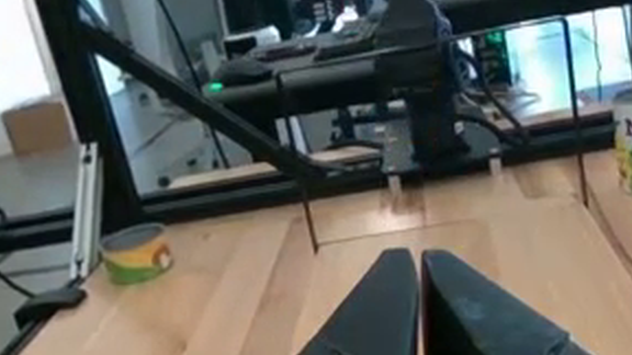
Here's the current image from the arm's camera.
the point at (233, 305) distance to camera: 585mm.
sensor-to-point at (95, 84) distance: 760mm.
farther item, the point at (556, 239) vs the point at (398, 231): The point at (398, 231).
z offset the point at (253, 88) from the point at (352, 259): 546mm.
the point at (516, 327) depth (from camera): 77mm.
